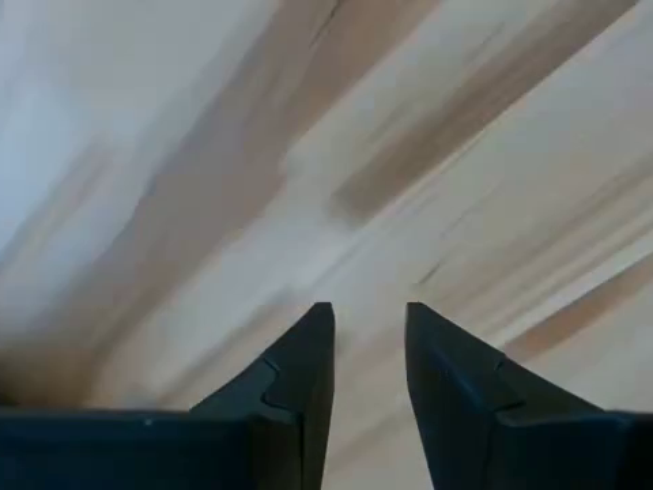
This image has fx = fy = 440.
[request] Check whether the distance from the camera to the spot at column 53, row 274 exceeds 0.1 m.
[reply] yes
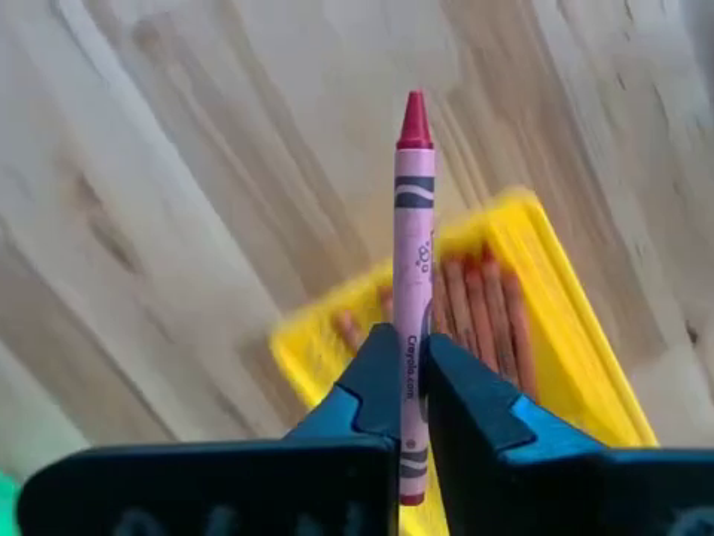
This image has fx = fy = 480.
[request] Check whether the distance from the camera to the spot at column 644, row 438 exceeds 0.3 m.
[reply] no
